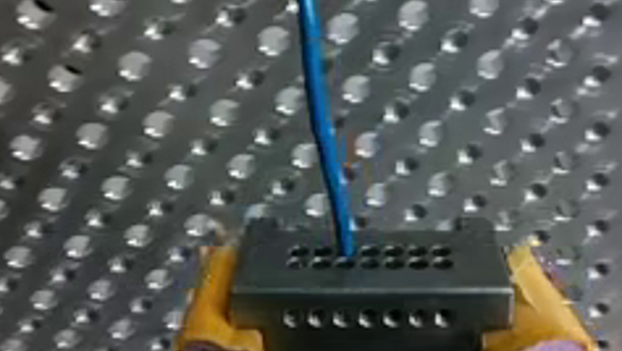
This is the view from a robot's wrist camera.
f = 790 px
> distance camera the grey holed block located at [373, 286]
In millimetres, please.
121 mm
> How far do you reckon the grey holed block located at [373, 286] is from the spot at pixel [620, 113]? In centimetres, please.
14.8 cm
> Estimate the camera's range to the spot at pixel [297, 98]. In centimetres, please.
23.2 cm
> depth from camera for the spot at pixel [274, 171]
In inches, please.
9.8 in
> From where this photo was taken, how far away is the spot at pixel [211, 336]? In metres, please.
0.121 m
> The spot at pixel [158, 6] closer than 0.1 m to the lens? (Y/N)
N
